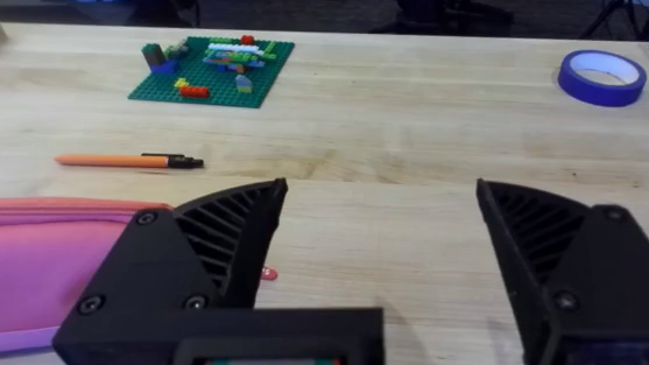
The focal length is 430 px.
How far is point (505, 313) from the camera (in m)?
0.305
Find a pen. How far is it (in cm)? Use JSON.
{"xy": [128, 160], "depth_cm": 41.5}
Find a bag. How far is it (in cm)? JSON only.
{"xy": [58, 254], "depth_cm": 24.3}
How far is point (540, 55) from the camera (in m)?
0.592
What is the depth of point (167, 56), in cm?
56.4
